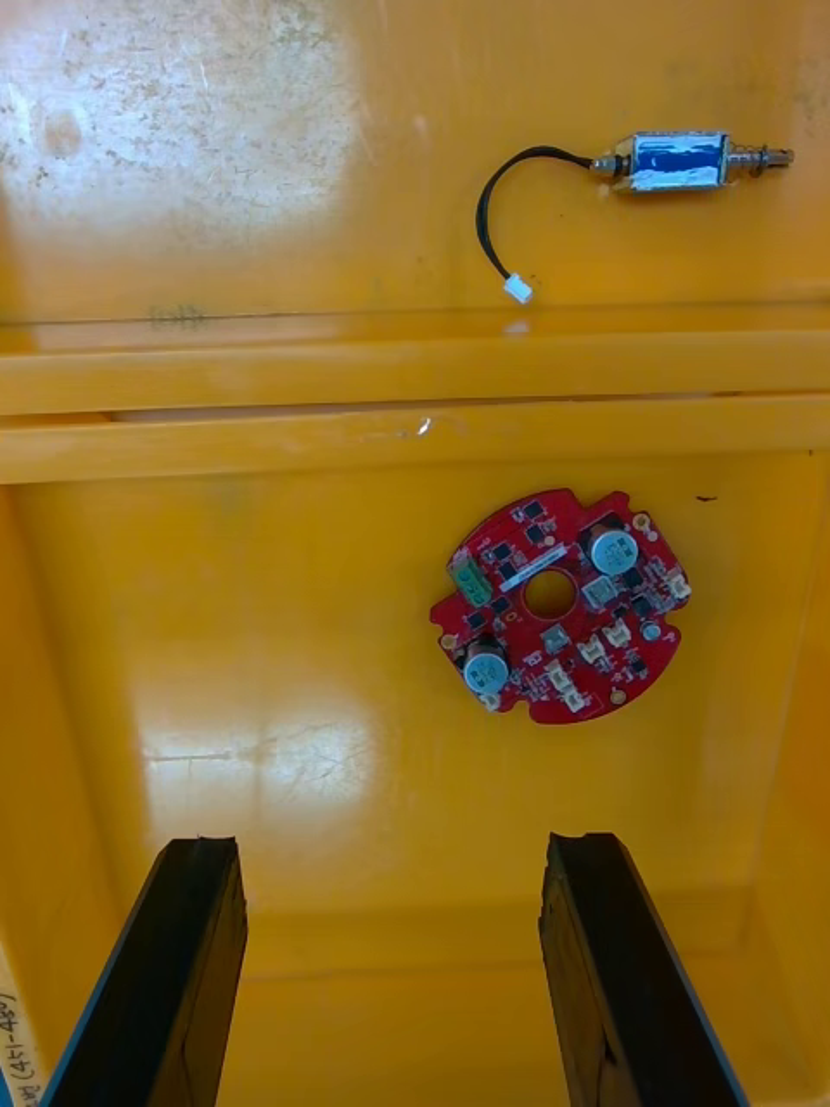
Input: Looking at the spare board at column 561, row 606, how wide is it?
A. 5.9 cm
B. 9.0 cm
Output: B
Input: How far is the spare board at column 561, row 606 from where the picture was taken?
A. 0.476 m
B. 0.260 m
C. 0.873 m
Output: B
